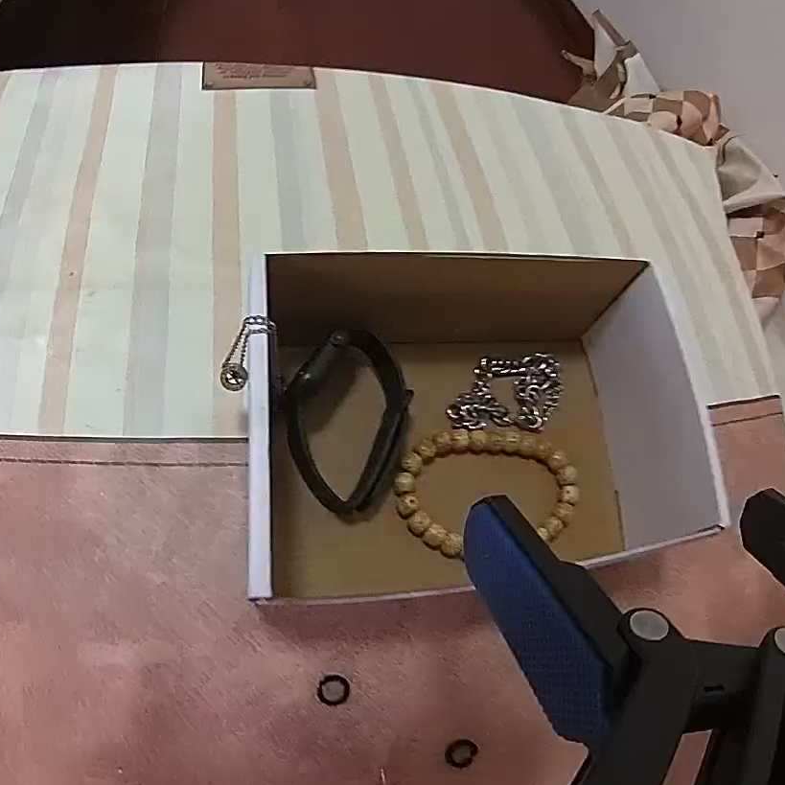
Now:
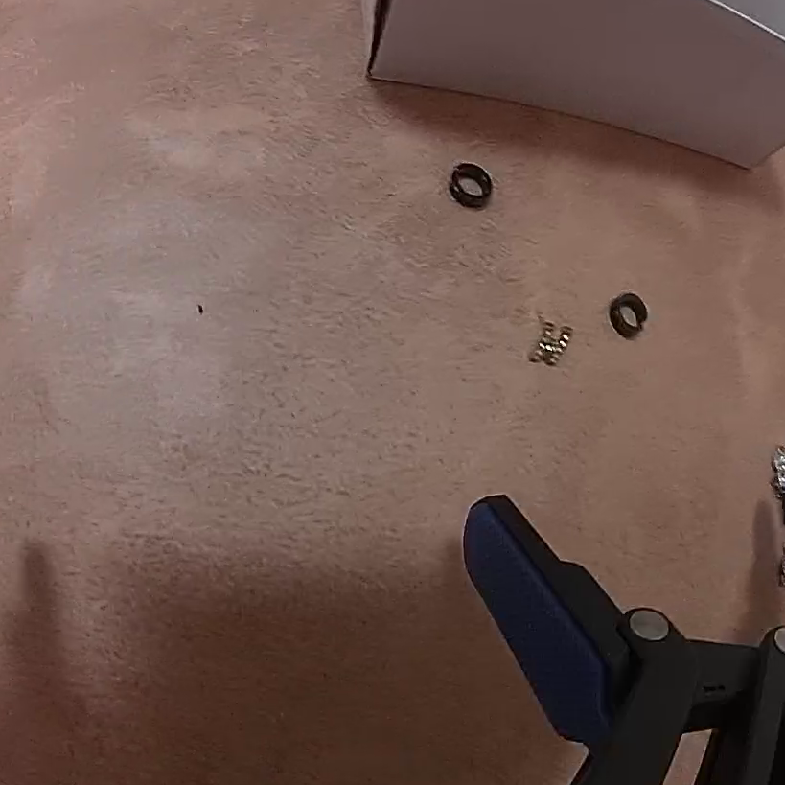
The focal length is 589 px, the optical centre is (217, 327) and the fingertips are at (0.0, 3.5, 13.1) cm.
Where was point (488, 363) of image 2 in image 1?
out of view
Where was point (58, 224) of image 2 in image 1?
[38, 732]
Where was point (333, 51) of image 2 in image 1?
[227, 578]
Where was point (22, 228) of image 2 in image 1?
[13, 731]
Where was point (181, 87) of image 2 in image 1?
[109, 623]
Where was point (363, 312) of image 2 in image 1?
out of view
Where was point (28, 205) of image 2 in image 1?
[14, 715]
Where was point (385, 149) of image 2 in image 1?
[267, 668]
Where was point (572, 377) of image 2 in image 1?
out of view
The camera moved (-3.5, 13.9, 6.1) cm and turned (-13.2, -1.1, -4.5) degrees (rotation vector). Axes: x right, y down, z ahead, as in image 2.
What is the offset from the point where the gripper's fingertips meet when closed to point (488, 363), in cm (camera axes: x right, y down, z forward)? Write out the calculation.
In image 1: out of view, so can't triangulate
Estimated depth ≈ 14.7 cm
Right of the camera ≈ 7.3 cm
Down from the camera ≈ 1.0 cm
From the fingertips = (right, down, depth) - fingertips = (7.3, 1.0, 14.7) - (0.0, 3.5, 13.1) = (7.3, -2.5, 1.6) cm
Between the fingers? no
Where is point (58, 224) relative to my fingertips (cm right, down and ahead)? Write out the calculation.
In image 1: (38, 732)
Lens distortion: too large to triangulate
Estimated depth ≈ 16.1 cm
Right of the camera ≈ -4.5 cm
Down from the camera ≈ -2.9 cm
From the fingertips = (right, down, depth) - fingertips = (-4.5, -2.9, 16.1) - (0.0, 3.5, 13.1) = (-4.5, -6.4, 3.0) cm
Between the fingers? no
